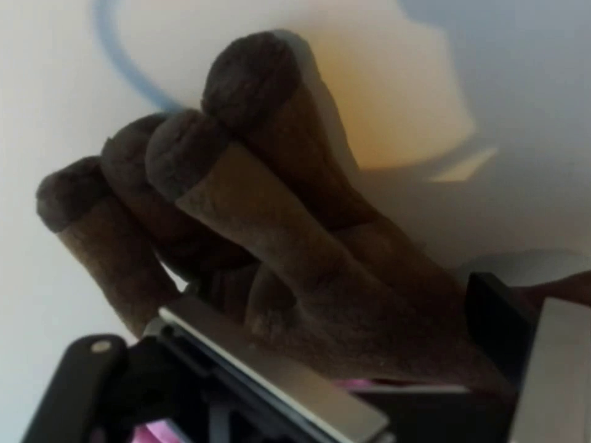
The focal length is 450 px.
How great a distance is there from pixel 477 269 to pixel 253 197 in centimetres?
11.9

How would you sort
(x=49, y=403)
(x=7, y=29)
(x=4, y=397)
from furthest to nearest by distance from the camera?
(x=4, y=397) > (x=7, y=29) > (x=49, y=403)

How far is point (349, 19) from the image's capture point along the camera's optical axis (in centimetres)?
13.6

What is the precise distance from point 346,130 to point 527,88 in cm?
5.7

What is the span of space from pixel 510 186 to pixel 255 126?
4.01 inches

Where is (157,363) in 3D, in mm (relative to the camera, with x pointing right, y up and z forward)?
(-32, -33, 102)

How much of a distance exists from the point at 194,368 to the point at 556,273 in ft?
0.527

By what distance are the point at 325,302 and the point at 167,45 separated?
9.7cm

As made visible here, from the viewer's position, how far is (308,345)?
13.8 cm

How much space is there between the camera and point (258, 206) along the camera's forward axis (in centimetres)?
12.1

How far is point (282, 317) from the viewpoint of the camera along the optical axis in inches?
5.48

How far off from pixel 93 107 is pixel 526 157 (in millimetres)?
156

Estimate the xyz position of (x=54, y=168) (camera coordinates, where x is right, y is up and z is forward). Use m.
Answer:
(-0.102, 0.022, 0.184)

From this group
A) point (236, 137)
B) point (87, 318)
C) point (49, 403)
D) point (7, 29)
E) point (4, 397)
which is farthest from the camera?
point (4, 397)

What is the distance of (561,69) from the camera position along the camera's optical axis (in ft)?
0.467

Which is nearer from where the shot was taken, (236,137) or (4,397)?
(236,137)

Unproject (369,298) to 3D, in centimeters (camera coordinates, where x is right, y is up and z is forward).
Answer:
(2.1, -2.3, 13.4)

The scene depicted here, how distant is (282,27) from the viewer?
13.9cm

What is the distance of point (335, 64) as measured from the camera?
5.73 inches

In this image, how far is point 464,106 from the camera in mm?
151

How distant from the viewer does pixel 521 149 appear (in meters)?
0.160

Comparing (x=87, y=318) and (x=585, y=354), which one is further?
(x=87, y=318)
